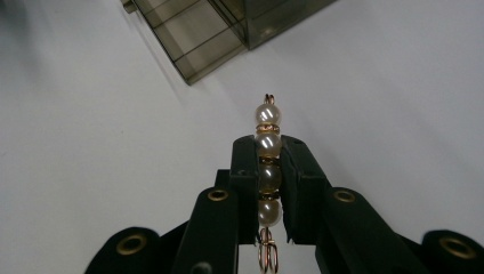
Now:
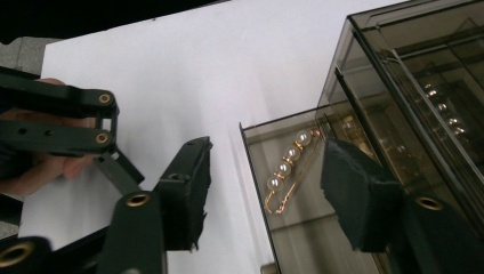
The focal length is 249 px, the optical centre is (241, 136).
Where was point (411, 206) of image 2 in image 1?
on the gripper
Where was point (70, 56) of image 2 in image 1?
out of view
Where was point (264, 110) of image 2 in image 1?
out of view
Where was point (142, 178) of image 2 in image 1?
out of view
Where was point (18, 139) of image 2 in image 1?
moved
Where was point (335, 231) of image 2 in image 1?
out of view
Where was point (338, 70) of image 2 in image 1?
out of view
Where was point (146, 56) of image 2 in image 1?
out of view
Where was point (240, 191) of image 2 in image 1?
out of view
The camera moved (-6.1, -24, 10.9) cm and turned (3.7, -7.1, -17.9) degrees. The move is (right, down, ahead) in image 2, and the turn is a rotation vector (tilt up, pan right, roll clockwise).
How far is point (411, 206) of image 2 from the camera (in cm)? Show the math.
In image 1: it moves with the camera, so can't triangulate
Depth by eye ≈ 6.3 cm
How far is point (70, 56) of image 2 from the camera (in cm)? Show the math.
In image 1: out of view, so can't triangulate
Depth by eye ≈ 27.8 cm
